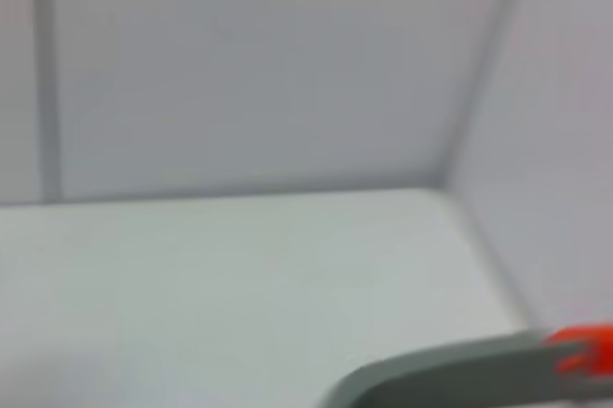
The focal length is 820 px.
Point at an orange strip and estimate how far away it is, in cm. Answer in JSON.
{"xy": [597, 345], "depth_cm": 35.3}
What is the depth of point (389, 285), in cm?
64.1
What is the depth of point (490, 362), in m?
0.342
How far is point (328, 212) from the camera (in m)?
0.703
